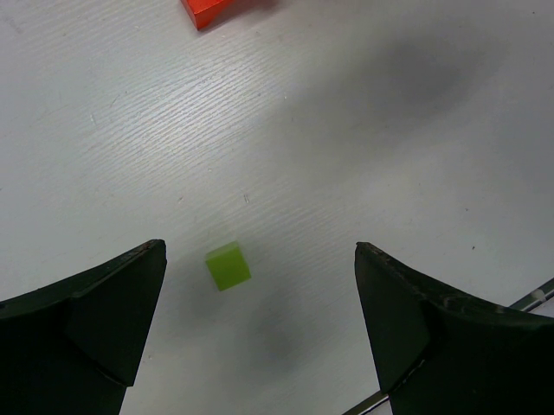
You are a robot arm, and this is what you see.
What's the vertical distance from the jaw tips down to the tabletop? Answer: 11.2 cm
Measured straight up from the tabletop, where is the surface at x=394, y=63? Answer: 0.0 cm
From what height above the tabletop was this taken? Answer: 25.8 cm
